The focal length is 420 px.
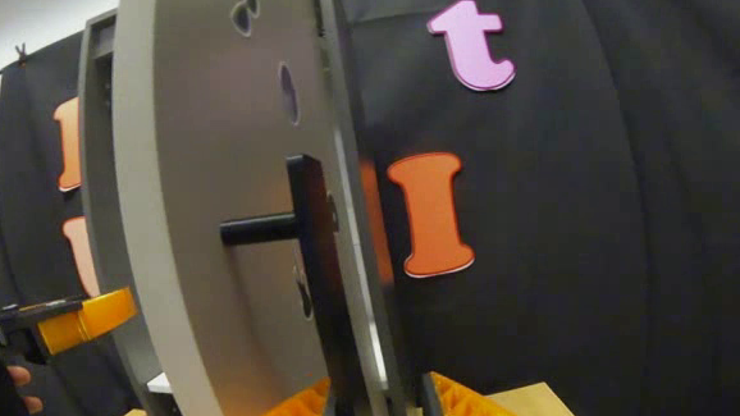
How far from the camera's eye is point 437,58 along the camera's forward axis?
30.11 inches

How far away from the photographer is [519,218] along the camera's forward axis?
30.11 inches

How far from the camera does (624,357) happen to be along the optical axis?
2.467ft

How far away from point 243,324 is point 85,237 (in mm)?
792

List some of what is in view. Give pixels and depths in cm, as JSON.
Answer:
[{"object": "black bar handle", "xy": [319, 298], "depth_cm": 12.3}]

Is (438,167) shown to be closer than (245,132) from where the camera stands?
No

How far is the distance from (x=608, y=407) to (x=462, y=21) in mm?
1062

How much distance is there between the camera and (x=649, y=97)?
0.727 m

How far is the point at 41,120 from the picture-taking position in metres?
0.748

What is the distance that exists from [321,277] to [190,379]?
0.189ft

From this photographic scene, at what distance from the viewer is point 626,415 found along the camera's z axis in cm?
74.7

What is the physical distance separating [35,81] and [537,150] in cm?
124.8

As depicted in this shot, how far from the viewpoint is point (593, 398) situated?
2.473 ft

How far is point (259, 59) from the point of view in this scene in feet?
0.673

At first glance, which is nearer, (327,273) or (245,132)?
(327,273)

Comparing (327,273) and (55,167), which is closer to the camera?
(327,273)

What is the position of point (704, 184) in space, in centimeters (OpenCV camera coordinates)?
(68.2, -4.5, 63.0)

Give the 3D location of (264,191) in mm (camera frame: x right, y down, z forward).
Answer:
(-50, -9, 188)
